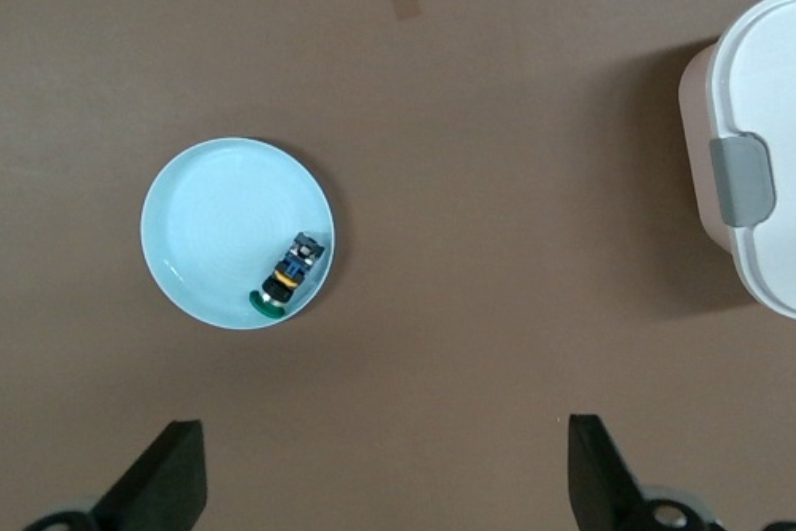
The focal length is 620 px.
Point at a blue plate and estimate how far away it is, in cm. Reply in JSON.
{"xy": [227, 204], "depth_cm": 59.3}
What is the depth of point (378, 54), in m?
0.574
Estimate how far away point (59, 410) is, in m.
0.629
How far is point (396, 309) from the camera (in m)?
0.606
